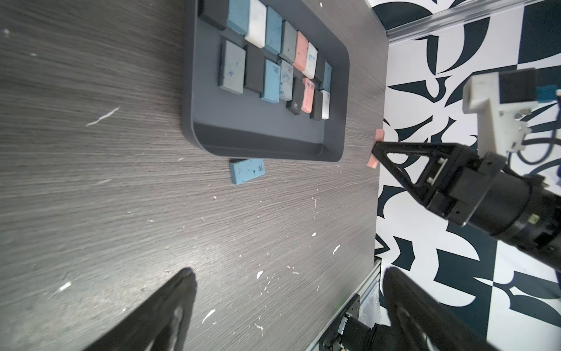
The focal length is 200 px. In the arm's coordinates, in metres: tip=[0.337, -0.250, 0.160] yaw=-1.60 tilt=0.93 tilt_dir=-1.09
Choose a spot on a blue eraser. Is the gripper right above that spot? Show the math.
Blue eraser: pixel (246, 170)
Spot straight below the gripper: (173, 219)
Gap right in the picture ≈ 0.079 m
Gap up in the picture ≈ 0.040 m
Picture right, in the arm's axes = (cos(yaw), sin(yaw)) = (cos(-1.60), sin(-1.60)) = (-0.029, -1.000)
Picture up, in the arm's axes = (-sin(yaw), cos(yaw)) = (1.000, -0.029)
Move = gap right × picture right + gap up × picture up = 0.079 × (-0.029, -1.000) + 0.040 × (1.000, -0.029) = (0.038, -0.080) m
Goal = tip + move = (0.337, -0.250) + (0.038, -0.080) = (0.375, -0.330) m
Length of the move = √(0.038² + (-0.080)²) = 0.089 m
Lined up (within 0.02 m)? 0.089 ≥ 0.02, so no
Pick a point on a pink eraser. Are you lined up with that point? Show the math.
Pink eraser: pixel (308, 84)
Spot straight below the gripper: (173, 219)
Gap right in the picture ≈ 0.196 m
Gap up in the picture ≈ 0.161 m
Picture right, in the arm's axes = (cos(yaw), sin(yaw)) = (cos(-1.60), sin(-1.60)) = (-0.029, -1.000)
Picture up, in the arm's axes = (-sin(yaw), cos(yaw)) = (1.000, -0.029)
Move = gap right × picture right + gap up × picture up = 0.196 × (-0.029, -1.000) + 0.161 × (1.000, -0.029) = (0.155, -0.201) m
Goal = tip + move = (0.337, -0.250) + (0.155, -0.201) = (0.492, -0.451) m
Length of the move = √(0.155² + (-0.201)²) = 0.254 m
Lined up (within 0.02 m)? 0.254 ≥ 0.02, so no
